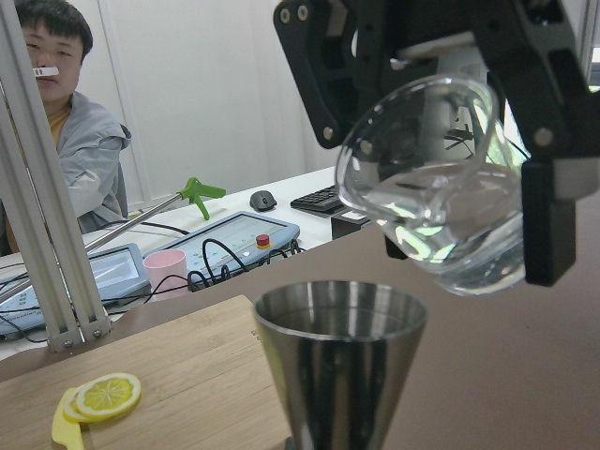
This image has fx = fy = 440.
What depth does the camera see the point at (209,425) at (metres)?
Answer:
It's roughly 0.379m from the lens.
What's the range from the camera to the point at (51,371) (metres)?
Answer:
About 0.464m from the camera.
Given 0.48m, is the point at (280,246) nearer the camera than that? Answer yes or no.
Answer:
no
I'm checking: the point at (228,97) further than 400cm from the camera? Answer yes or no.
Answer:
no
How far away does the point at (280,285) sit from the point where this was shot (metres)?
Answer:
Depth: 0.625m.
